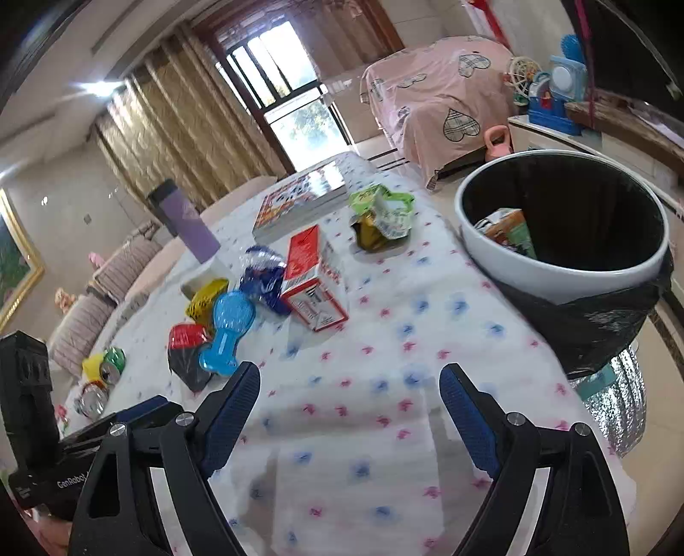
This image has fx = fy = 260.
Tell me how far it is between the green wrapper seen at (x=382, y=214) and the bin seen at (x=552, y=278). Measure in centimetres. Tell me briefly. Roughly 16.7 cm in a straight line.
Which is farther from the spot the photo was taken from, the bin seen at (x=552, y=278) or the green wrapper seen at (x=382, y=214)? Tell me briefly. Looks like the green wrapper.
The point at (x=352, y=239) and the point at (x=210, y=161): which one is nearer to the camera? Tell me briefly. The point at (x=352, y=239) is closer.
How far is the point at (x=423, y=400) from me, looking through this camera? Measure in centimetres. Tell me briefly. Roughly 13.1 cm.
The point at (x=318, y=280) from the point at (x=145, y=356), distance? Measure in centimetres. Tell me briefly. It comes to 37.3 cm.
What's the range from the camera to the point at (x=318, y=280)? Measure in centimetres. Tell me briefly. Its depth is about 17.9 cm.
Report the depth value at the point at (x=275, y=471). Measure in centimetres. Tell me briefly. I'd say 13.3 cm.
